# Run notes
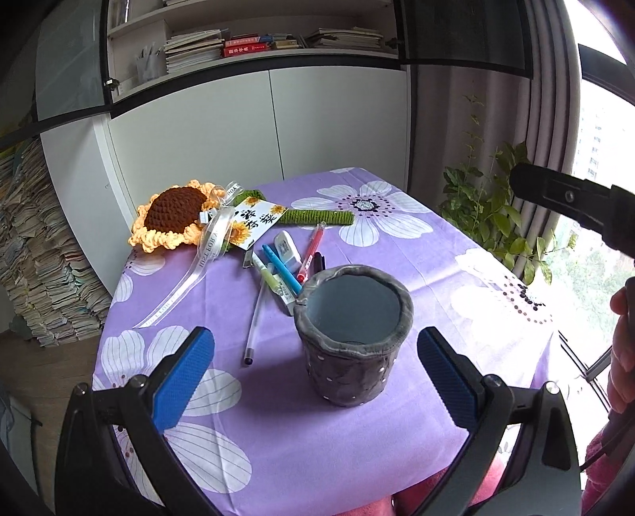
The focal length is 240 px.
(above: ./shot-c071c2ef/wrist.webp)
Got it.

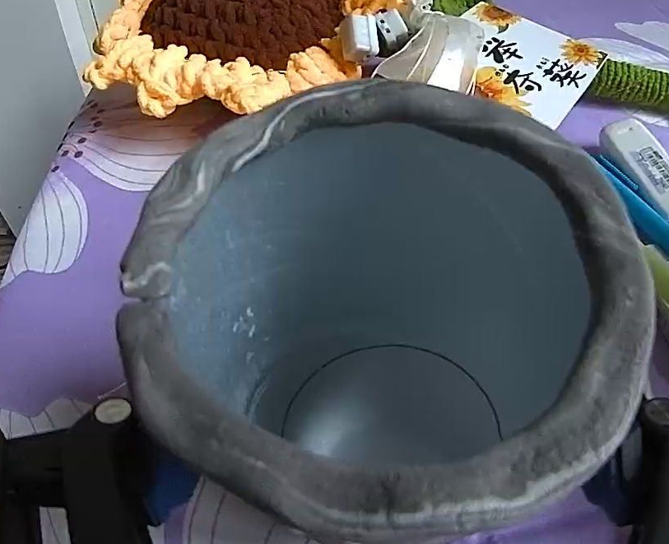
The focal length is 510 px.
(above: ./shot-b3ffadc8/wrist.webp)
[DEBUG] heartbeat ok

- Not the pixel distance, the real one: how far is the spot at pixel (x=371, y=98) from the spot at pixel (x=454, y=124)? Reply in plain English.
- Looks like 1.6cm.
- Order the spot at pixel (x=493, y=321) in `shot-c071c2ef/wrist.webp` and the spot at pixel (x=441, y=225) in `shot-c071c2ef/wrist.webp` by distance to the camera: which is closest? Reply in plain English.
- The spot at pixel (x=493, y=321) in `shot-c071c2ef/wrist.webp` is closest.
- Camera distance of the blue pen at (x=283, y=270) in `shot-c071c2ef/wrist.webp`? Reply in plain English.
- It's about 30.0cm away.
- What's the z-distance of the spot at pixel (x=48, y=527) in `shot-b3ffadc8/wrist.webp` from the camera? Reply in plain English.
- Around 13.2cm.
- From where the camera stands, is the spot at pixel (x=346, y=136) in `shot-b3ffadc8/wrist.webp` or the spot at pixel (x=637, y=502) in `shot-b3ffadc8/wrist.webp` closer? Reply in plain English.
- The spot at pixel (x=637, y=502) in `shot-b3ffadc8/wrist.webp`, by the look of it.
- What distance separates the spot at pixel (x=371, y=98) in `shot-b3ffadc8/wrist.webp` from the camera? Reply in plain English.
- The camera is 8.6cm from the spot at pixel (x=371, y=98) in `shot-b3ffadc8/wrist.webp`.
